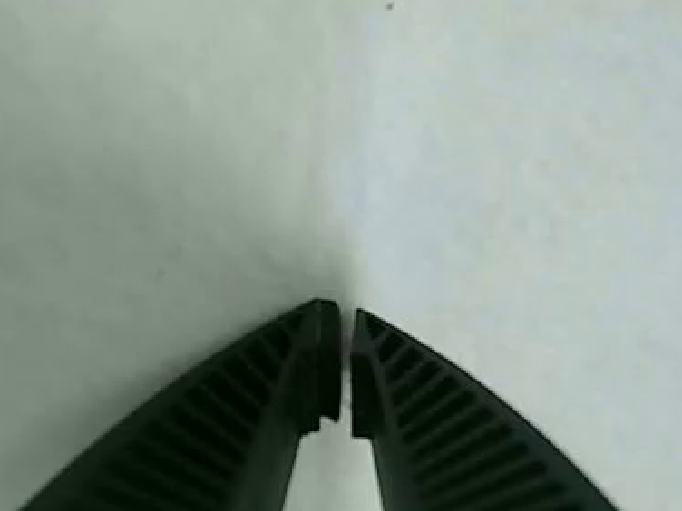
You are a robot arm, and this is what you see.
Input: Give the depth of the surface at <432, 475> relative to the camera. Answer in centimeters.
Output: 9.4
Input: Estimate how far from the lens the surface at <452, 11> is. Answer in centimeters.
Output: 11.6
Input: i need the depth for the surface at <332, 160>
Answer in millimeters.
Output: 120
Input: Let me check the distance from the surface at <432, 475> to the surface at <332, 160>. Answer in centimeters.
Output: 4.8
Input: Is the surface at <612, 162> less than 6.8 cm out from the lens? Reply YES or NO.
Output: NO
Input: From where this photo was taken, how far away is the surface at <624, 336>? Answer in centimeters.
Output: 13.8
